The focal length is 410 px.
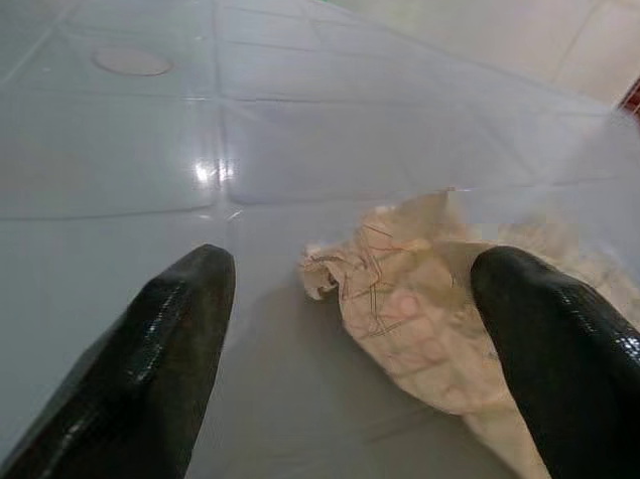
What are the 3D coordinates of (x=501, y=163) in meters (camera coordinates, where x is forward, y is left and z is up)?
(0.279, -0.124, 0.052)

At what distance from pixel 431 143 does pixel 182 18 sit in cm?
24.4

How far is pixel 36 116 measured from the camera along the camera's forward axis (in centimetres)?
18.9

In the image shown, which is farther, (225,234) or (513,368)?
(225,234)

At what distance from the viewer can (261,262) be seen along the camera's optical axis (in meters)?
0.151

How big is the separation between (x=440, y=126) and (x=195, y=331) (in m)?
0.275

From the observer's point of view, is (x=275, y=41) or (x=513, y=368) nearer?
(x=513, y=368)

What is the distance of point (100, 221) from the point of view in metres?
0.145

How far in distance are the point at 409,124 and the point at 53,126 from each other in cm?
21.6

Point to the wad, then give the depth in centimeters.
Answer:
[412,311], 12.3 centimeters

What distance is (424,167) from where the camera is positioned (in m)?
0.245

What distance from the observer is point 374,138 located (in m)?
0.258

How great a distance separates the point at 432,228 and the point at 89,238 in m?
0.113

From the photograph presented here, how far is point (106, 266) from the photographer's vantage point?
0.429 feet

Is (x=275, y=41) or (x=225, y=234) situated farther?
(x=275, y=41)

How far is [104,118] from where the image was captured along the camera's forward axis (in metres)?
0.200

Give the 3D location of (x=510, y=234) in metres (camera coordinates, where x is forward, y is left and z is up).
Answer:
(0.204, -0.095, 0.002)

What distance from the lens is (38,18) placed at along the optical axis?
27.6 cm
